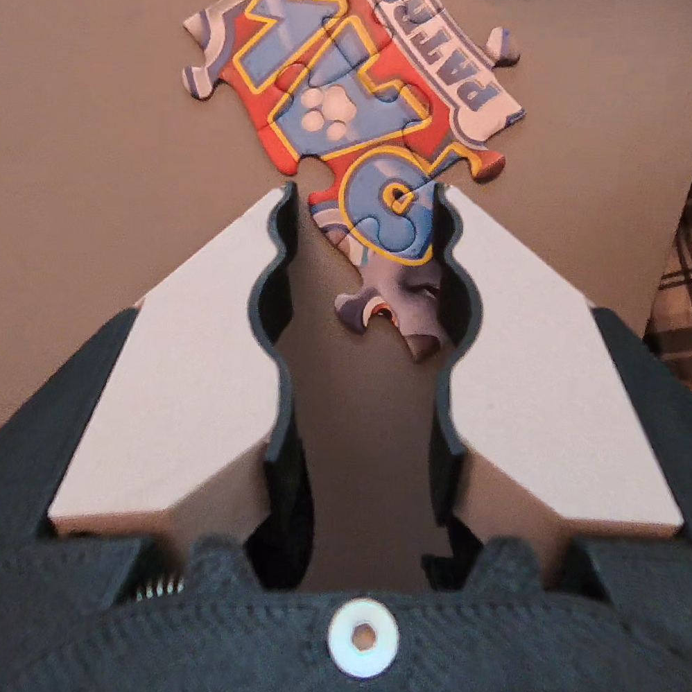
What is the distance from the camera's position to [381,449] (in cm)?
15.7

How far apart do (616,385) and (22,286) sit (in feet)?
0.48

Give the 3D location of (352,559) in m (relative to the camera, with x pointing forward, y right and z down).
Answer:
(0.160, 0.003, 0.053)

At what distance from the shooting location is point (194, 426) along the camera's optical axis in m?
0.08

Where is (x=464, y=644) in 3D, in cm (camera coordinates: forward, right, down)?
(5.4, 1.1, 2.5)

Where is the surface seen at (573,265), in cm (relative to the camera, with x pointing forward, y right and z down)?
(15.1, 6.4, -2.4)

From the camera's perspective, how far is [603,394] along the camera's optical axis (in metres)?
0.08

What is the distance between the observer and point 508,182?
149 mm

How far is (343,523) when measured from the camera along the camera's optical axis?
0.16 meters

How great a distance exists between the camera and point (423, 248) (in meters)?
0.15

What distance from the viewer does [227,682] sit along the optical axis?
2.08 inches

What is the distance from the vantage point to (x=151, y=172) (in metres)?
0.15

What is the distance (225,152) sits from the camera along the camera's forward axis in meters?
0.15
